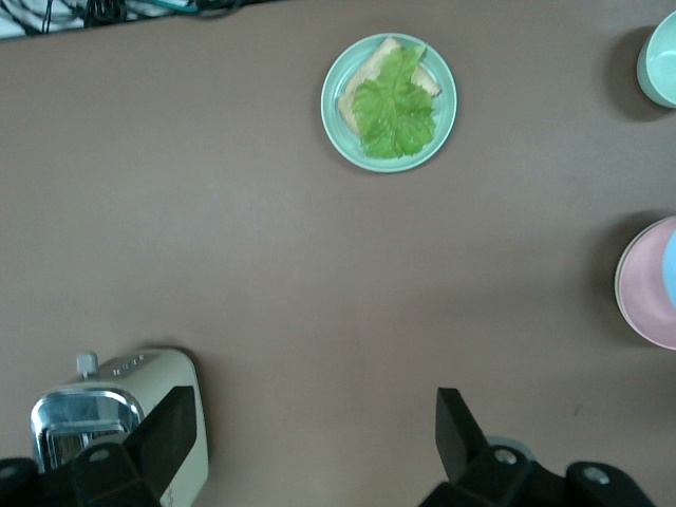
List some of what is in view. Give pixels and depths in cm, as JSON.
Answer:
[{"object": "green plate", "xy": [335, 117], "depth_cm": 60.6}, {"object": "toaster", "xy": [116, 412], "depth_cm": 50.4}]

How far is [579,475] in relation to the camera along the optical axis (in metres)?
0.095

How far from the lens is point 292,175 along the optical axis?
24.93 inches

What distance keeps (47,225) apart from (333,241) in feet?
1.543

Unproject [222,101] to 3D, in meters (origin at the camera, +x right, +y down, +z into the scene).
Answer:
(-0.184, -0.241, 0.630)

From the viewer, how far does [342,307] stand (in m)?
0.646

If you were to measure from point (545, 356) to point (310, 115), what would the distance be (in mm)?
521

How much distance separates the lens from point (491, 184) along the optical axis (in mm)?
617

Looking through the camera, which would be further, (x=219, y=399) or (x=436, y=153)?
(x=219, y=399)

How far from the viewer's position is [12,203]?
0.664 m

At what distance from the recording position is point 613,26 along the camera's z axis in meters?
0.588

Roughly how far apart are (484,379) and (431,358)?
90 mm

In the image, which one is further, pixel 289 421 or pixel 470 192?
pixel 289 421

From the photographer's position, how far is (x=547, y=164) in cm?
61.0

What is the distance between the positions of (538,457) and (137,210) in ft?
2.473

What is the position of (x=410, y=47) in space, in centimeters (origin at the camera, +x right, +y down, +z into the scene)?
(10.0, -30.5, 58.9)

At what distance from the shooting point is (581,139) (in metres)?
0.604
